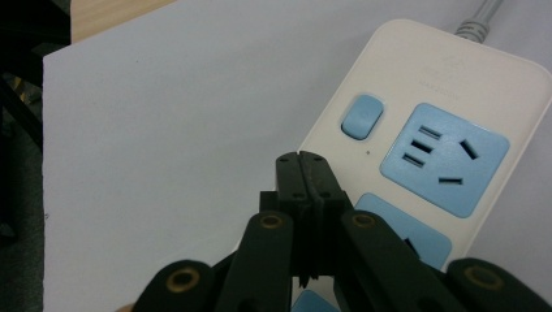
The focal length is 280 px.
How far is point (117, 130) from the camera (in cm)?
17.9
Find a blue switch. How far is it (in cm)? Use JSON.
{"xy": [361, 116], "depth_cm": 11.2}
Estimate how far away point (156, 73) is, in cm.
18.4
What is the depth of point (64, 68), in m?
0.206
